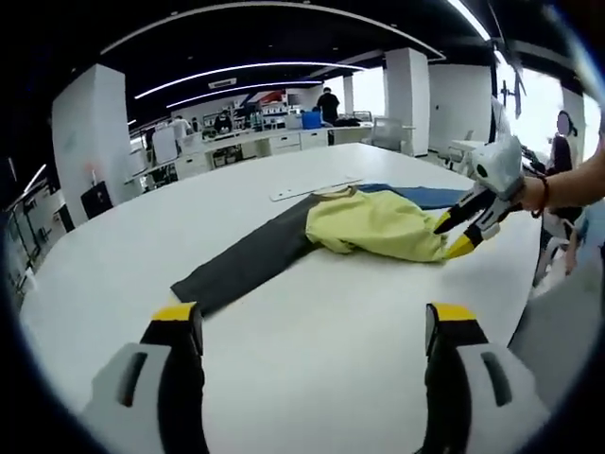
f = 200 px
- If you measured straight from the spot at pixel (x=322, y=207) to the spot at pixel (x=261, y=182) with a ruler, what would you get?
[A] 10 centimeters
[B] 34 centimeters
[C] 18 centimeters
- [B] 34 centimeters
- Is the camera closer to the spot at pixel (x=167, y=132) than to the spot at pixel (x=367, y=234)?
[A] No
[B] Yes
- [A] No
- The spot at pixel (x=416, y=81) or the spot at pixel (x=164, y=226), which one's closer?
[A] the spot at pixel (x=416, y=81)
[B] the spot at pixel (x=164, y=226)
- [B] the spot at pixel (x=164, y=226)
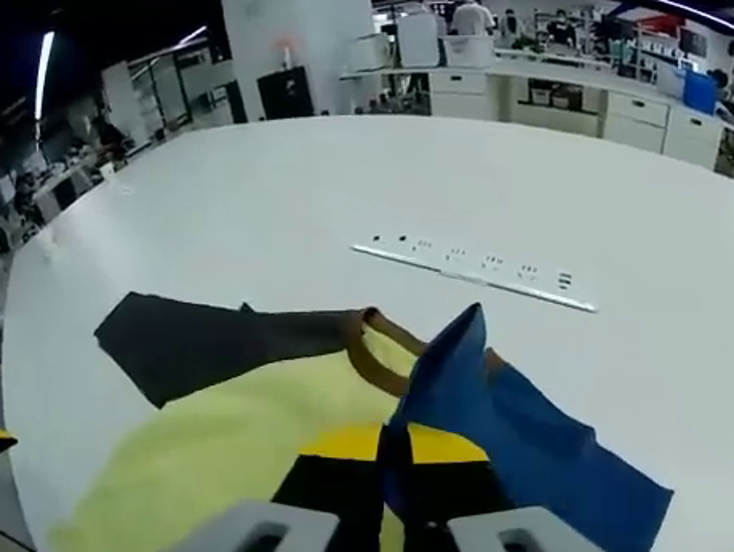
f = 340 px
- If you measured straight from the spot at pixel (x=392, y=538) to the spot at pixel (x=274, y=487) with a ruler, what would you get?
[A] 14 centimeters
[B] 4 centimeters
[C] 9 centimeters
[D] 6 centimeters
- [C] 9 centimeters
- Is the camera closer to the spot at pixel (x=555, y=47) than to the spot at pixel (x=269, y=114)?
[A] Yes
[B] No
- [B] No
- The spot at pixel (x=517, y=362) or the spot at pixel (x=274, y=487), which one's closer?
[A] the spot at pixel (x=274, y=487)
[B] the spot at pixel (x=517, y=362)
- [A] the spot at pixel (x=274, y=487)
